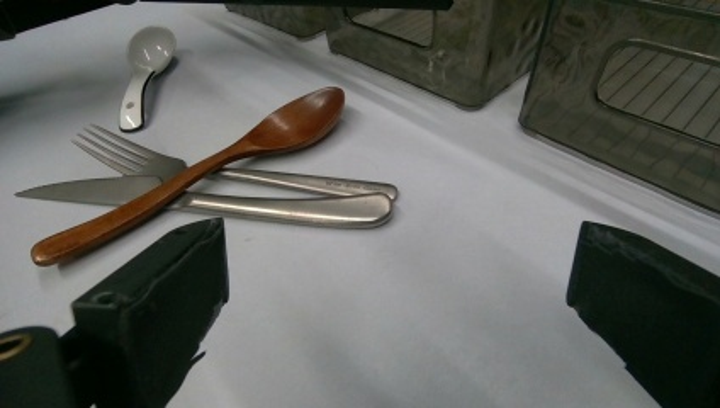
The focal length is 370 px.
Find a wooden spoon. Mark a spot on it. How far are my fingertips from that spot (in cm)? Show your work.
Where the fingertips would meet: pixel (389, 225), depth ≈ 11.2 cm
Wooden spoon: pixel (301, 123), depth ≈ 21.6 cm
Ahead = object depth - fingertip depth = 21.6 - 11.2 = 10.4 cm
Right of the fingertips ≈ -4.3 cm
Down from the fingertips ≈ -5.4 cm
Total distance = √(ahead² + right² + down²) = √(10.4² + (-4.3)² + (-5.4)²) = 12.5 cm
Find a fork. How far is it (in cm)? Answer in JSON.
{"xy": [138, 160], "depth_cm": 23.0}
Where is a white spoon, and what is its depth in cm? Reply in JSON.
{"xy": [151, 46], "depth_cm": 32.1}
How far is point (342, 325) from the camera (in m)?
0.147
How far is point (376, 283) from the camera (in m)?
0.158
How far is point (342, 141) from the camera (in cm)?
22.5
